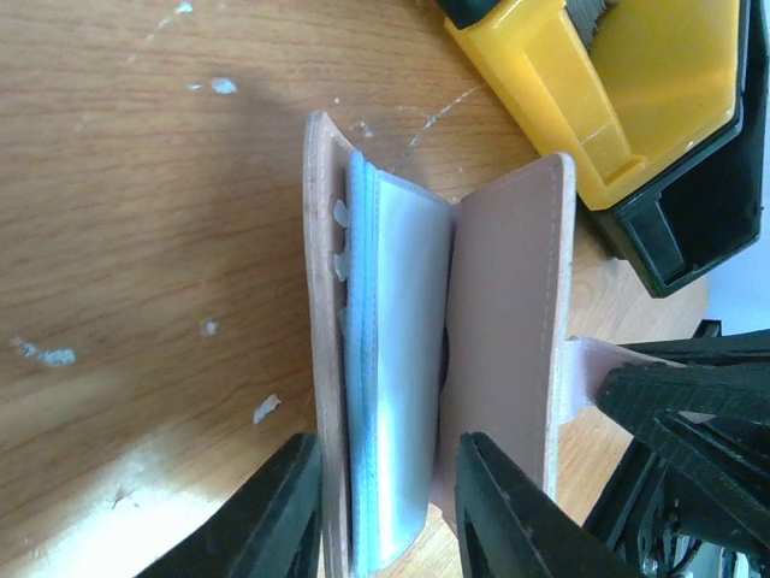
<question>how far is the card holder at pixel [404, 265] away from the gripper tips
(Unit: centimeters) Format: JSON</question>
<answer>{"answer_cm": 4.6}</answer>
